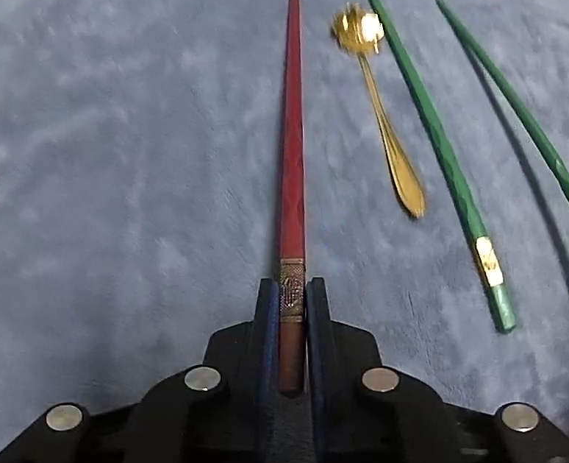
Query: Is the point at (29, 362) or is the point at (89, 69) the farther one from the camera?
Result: point at (89, 69)
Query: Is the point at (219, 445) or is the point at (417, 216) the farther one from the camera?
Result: point at (417, 216)
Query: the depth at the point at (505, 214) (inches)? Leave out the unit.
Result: 7.4
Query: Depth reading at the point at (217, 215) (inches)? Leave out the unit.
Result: 6.9
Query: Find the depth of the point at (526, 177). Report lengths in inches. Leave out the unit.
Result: 7.8
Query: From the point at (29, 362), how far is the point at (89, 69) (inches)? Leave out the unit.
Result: 5.5
